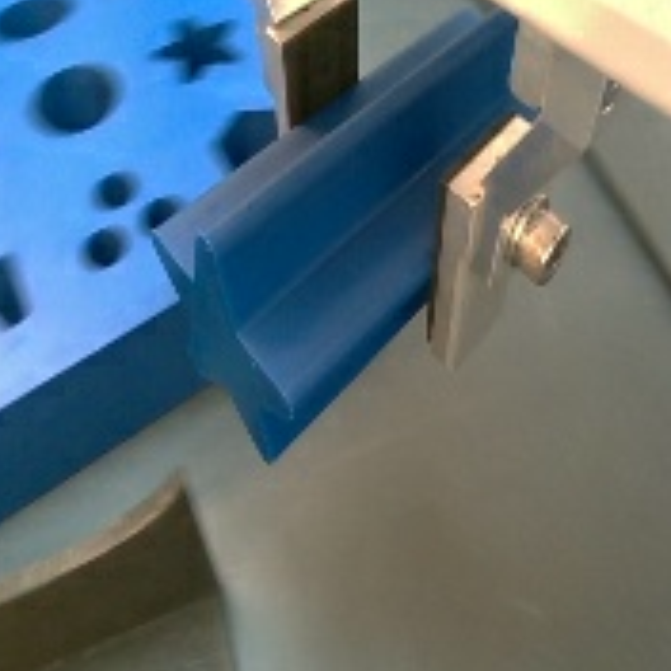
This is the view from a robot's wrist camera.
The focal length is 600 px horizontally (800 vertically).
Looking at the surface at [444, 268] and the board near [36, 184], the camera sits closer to the surface at [444, 268].
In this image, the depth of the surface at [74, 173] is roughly 279mm.
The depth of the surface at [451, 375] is 286mm.
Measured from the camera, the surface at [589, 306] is 306mm away.
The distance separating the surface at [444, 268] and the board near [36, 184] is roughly 230mm.
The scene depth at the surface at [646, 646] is 227mm.
